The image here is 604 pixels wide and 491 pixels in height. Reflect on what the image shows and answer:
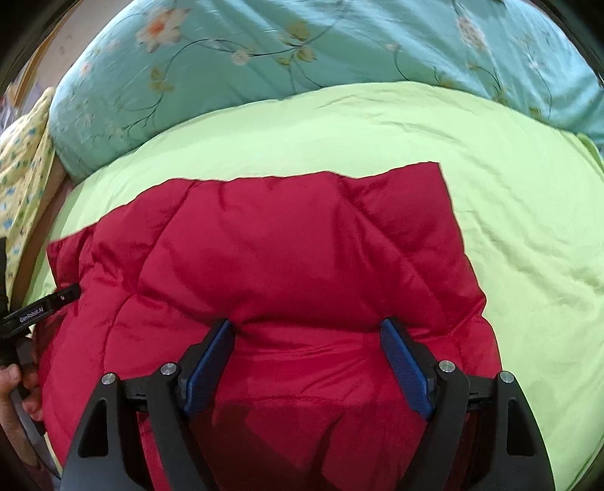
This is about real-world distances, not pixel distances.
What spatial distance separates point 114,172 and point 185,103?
244 mm

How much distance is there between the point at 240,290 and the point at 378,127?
0.858 ft

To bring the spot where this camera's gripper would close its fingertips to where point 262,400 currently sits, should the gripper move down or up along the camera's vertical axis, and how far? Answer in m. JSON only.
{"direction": "down", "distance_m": 0.033}

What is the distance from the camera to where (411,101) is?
0.26 metres

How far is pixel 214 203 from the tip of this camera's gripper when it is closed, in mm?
92

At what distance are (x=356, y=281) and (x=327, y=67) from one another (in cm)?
35.9

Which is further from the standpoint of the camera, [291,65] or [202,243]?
[291,65]

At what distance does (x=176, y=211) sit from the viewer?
13.6 cm

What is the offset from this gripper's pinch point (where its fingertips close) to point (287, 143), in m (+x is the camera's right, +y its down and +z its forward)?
(-0.025, -0.185, 0.145)

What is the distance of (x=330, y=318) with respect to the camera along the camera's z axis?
115 mm

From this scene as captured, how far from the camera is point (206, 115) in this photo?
1.150 feet

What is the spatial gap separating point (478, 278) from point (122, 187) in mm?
558

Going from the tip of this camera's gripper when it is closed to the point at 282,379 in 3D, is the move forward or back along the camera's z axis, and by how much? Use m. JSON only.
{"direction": "back", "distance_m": 0.025}

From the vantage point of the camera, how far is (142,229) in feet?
0.43

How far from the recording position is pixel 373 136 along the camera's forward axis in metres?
0.25

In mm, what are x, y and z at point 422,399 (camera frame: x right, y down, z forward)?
(40, 48, 62)

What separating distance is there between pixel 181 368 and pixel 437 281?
0.418ft

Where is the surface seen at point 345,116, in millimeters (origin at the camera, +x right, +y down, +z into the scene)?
(55, -197, 276)

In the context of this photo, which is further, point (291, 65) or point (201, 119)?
point (201, 119)

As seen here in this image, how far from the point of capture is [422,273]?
113mm

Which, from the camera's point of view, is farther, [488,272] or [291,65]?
[291,65]

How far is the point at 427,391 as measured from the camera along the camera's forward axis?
0.203 feet

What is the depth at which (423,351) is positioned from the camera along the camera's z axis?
0.08 meters

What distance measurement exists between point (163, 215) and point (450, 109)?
0.39 meters

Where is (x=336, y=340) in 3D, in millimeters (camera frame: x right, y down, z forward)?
(16, 43, 116)

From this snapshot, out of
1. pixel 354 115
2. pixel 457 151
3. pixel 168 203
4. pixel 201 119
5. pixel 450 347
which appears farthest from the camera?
pixel 201 119

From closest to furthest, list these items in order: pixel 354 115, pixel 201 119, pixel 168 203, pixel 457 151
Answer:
pixel 168 203
pixel 457 151
pixel 354 115
pixel 201 119
